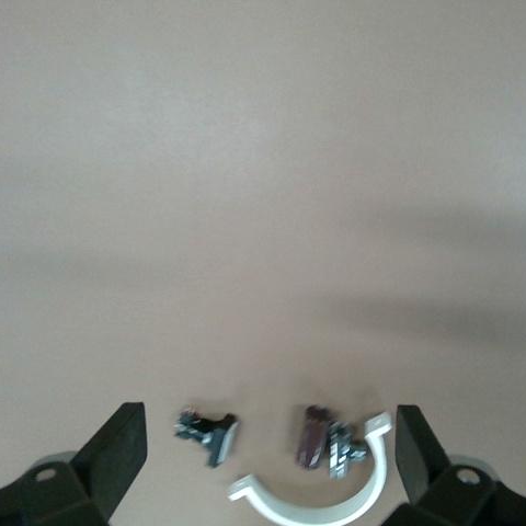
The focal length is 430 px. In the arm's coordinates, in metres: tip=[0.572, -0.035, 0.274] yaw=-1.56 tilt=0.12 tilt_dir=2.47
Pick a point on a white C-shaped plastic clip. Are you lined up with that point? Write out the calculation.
White C-shaped plastic clip: at (273, 509)
Spot straight below the gripper: (307, 280)
Error right in the picture ≈ -0.043 m
Error up in the picture ≈ -0.266 m
Picture right, in the arm's axes = (cos(yaw), sin(yaw)) = (cos(-1.56), sin(-1.56)) = (0.011, -1.000)
Picture up, in the arm's axes = (-sin(yaw), cos(yaw)) = (1.000, 0.011)
Move = error right × picture right + error up × picture up = -0.043 × (0.011, -1.000) + (-0.266) × (1.000, 0.011) = (-0.266, 0.040) m
New position = tip + move = (0.572, -0.035) + (-0.266, 0.040) = (0.306, 0.005) m
Length of the move = √((-0.266)² + 0.040²) = 0.269 m
Lined up (within 0.02 m)? 0.269 ≥ 0.02, so no
